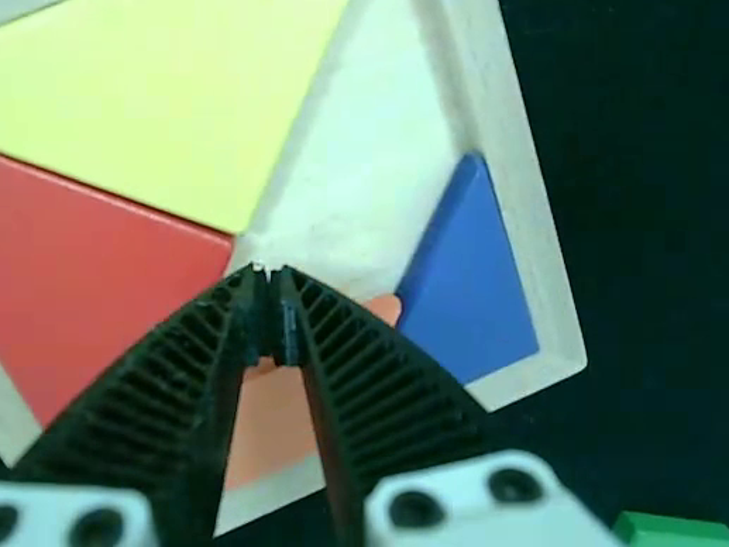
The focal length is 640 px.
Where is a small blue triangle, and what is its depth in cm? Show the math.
Position in the image: (461, 279)
Opposite edges: (397, 289), (512, 255)
Span in the image = sqrt((512 - 397)**2 + (289 - 255)**2) = 120 px
Actual span ~ 2.7 cm
Distance = focal length * actual span / span in the image = 640 * 2.7 / 120 = 14.4 cm
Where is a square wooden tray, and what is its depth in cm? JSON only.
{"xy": [505, 126], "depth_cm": 13.7}
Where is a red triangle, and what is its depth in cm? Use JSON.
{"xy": [31, 279], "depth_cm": 12.7}
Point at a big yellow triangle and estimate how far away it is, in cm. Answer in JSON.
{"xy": [157, 82], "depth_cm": 12.0}
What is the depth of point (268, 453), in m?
0.147
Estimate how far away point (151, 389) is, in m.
0.095
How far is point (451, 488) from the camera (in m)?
0.075
